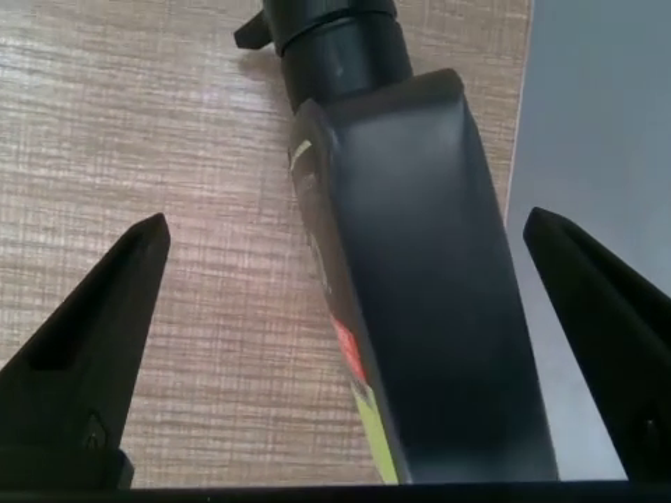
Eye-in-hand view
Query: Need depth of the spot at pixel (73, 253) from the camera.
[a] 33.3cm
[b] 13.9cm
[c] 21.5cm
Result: b
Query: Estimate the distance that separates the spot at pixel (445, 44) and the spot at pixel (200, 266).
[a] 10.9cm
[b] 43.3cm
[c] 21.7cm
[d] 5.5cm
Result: a
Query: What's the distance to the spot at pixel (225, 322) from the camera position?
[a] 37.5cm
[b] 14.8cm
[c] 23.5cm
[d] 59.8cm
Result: b
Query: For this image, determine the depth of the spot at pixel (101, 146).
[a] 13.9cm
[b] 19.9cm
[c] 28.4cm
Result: a
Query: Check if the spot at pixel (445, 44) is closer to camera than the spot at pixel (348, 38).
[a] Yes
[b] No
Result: b
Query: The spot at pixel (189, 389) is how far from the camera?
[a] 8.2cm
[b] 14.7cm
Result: b
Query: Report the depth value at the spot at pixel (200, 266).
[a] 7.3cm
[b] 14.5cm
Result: b
